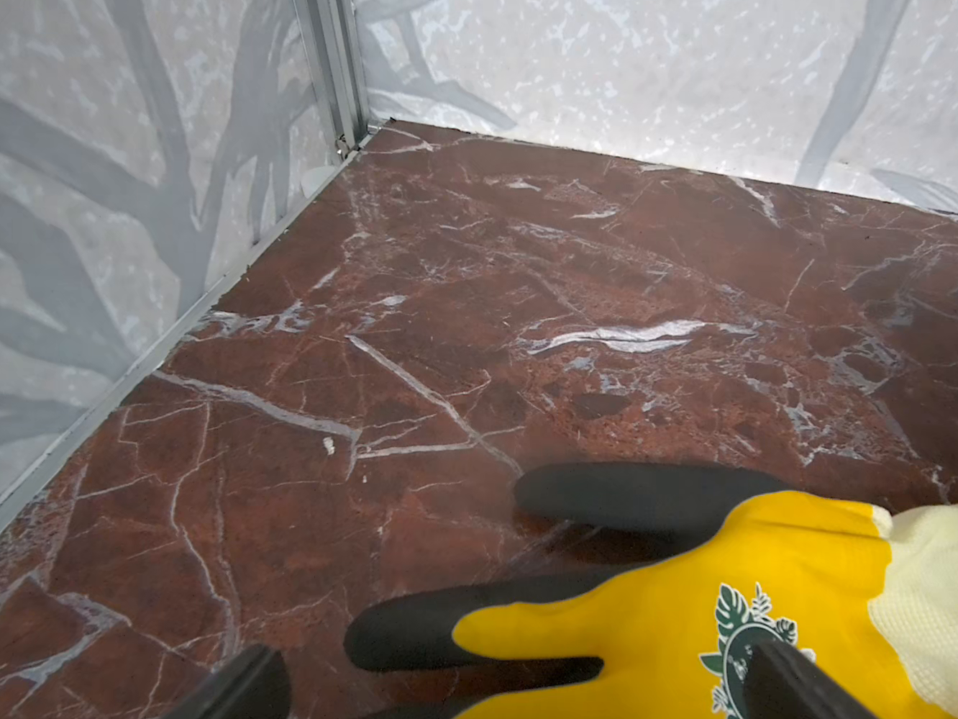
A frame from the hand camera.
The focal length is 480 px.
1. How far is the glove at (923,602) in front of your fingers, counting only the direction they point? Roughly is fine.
5 centimetres
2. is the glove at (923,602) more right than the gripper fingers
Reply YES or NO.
YES
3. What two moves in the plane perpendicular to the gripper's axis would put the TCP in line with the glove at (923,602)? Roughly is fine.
13 centimetres to the right and 4 centimetres down
